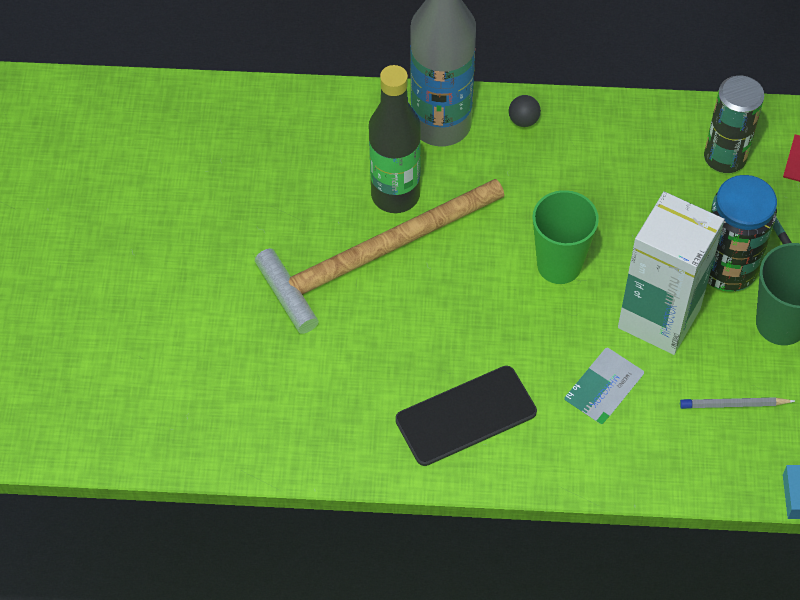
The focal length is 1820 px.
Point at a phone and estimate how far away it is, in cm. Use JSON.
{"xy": [465, 415], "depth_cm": 205.0}
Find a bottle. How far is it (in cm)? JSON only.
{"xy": [394, 146], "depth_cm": 208.0}
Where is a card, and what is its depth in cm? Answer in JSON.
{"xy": [604, 385], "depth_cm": 207.7}
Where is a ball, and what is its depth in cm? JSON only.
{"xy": [524, 111], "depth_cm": 223.2}
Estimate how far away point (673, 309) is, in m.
2.020
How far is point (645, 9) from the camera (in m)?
3.246
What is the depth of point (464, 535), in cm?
273.2
